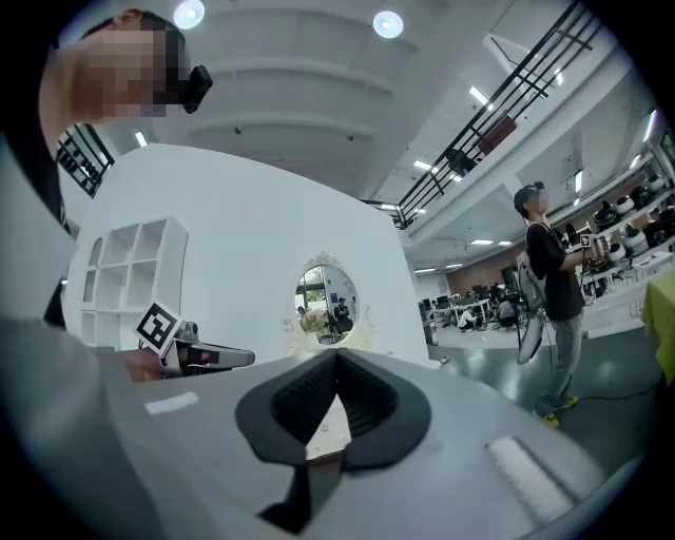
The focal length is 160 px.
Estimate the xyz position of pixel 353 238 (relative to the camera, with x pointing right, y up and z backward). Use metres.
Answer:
(0.143, 0.255, -1.330)

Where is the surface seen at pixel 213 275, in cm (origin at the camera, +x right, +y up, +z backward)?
(-80.1, -4.5, -88.6)

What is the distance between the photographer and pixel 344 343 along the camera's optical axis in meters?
1.019

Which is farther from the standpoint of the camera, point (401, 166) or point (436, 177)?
point (401, 166)

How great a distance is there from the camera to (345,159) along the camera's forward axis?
4.166 meters

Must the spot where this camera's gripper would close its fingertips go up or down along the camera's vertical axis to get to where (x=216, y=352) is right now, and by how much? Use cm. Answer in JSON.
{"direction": "down", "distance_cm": 7.5}

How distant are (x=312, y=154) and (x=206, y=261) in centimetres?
434.1

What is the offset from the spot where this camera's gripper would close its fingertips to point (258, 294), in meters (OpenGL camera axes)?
(-0.493, -0.113, -0.850)

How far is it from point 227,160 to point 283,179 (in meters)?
0.637

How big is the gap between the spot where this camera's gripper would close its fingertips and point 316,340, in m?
0.964

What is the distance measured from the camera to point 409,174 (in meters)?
4.653

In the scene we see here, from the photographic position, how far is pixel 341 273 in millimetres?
1217

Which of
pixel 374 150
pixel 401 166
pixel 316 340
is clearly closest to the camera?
pixel 316 340

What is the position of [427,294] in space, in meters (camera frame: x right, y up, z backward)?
(3.430, -0.979, -5.516)

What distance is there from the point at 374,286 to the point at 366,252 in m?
0.294

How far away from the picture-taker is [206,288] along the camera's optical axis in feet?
2.771

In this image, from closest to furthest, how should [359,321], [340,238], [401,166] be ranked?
[359,321] < [340,238] < [401,166]

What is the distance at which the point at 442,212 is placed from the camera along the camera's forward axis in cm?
266.0

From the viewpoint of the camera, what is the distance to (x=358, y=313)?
113.7 centimetres

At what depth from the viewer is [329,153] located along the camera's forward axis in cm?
391.2

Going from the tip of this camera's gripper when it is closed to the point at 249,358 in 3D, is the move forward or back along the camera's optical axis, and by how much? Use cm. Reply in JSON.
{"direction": "forward", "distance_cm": 12.4}

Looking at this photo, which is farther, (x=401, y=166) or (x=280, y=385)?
(x=401, y=166)

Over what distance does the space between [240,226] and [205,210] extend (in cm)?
35.1

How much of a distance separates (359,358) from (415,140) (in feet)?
17.872

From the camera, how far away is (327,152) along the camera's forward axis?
388.0cm

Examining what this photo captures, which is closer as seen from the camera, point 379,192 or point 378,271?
point 378,271

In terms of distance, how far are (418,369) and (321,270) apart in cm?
113.4
